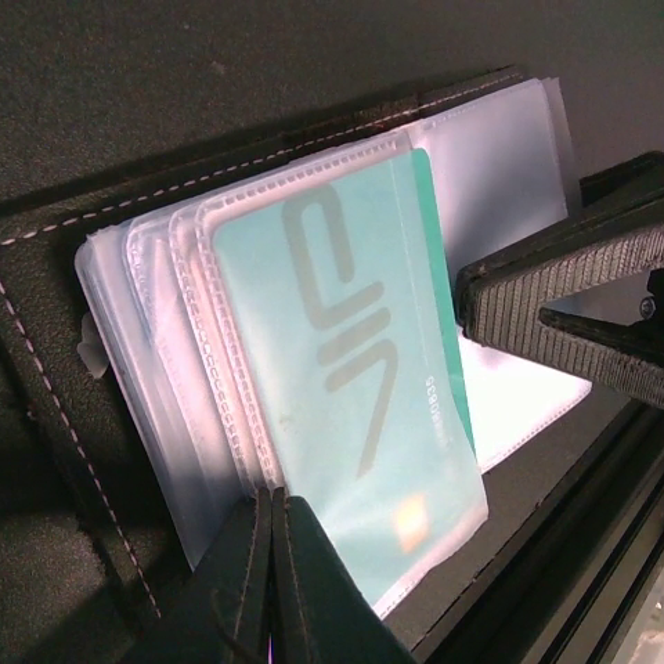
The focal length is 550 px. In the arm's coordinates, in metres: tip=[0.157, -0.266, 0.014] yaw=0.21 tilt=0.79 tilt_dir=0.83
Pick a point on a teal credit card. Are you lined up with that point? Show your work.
Teal credit card: at (356, 360)
Spot straight below the gripper: (235, 507)
Gap right in the picture ≈ 0.017 m
Gap up in the picture ≈ 0.028 m
Picture right, in the arm's axes = (cos(yaw), sin(yaw)) = (cos(0.21), sin(0.21)) = (0.978, 0.208)
Picture up, in the arm's axes = (-sin(yaw), cos(yaw)) = (-0.208, 0.978)
Move = gap right · picture right + gap up · picture up = 0.017 · (0.978, 0.208) + 0.028 · (-0.208, 0.978) = (0.011, 0.031) m
New position = tip + move = (0.157, -0.266) + (0.011, 0.031) = (0.168, -0.235) m
Length of the move = √(0.011² + 0.031²) = 0.033 m
Lined up (within 0.02 m)? 0.033 ≥ 0.02, so no
